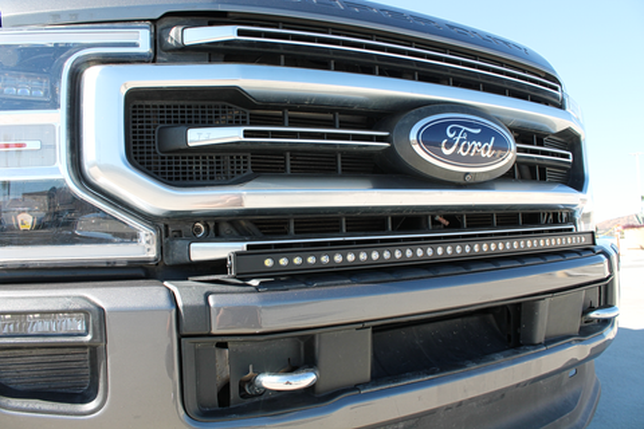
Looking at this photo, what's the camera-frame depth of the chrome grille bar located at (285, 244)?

1.076 meters

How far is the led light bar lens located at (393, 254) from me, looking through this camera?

1.110 meters

